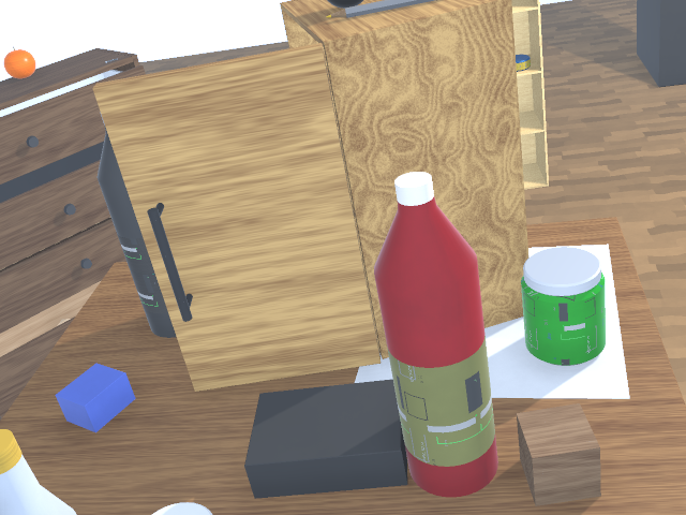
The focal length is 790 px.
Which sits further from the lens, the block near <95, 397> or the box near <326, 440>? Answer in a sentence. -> It would be the block.
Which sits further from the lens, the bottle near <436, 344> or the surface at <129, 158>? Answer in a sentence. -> It would be the surface at <129, 158>.
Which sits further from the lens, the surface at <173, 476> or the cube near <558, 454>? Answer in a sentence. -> It would be the surface at <173, 476>.
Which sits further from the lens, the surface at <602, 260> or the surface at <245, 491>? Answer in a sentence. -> It would be the surface at <602, 260>.
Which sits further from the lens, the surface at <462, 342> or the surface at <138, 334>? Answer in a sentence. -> It would be the surface at <138, 334>.
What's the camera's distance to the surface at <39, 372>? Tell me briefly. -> Depth: 105.5 cm.
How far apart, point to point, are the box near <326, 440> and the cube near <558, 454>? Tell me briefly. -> Around 22.3 cm, point to point.
